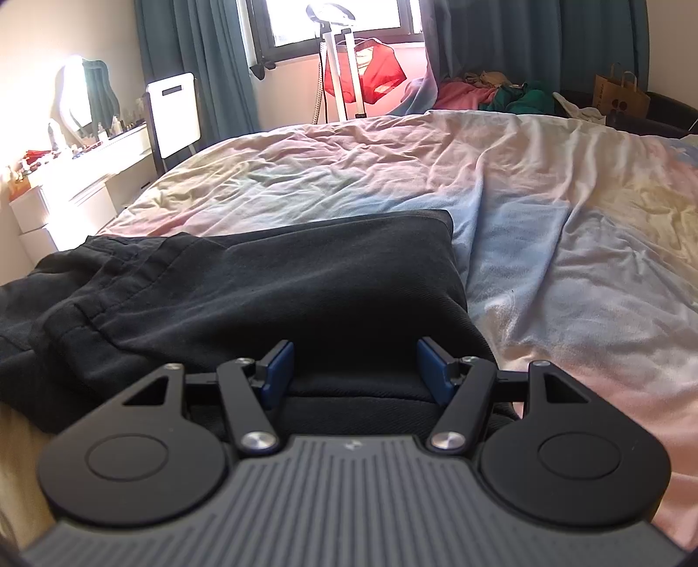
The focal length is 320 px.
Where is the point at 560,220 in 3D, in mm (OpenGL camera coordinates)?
(225, 57, -304)

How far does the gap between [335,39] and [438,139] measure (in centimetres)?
95.1

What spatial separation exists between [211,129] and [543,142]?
6.079 feet

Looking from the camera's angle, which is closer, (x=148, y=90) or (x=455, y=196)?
(x=455, y=196)

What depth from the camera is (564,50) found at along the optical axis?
3.624 ft

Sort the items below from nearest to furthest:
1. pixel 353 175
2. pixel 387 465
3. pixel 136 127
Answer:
pixel 387 465
pixel 353 175
pixel 136 127

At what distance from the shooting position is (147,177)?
1.711m

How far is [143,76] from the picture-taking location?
1505mm

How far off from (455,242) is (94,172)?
1.497 m

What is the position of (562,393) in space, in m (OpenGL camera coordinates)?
(0.058, -0.034, -0.073)

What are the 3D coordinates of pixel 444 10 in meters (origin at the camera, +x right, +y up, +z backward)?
(0.398, 1.183, -1.064)

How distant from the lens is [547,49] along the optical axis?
1.130 m

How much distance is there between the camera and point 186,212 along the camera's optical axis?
46.2cm

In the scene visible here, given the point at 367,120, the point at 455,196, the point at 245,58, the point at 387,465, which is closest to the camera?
the point at 387,465

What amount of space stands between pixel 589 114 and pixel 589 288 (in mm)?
1332

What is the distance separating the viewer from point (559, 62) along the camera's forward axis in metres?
1.130

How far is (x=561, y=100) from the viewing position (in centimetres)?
103.2

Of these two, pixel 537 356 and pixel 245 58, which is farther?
pixel 245 58

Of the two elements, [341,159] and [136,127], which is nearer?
[341,159]

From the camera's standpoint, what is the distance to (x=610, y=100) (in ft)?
3.419

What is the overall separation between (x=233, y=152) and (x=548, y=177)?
598 mm

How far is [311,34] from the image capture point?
4.951ft

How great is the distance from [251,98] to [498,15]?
4.692ft
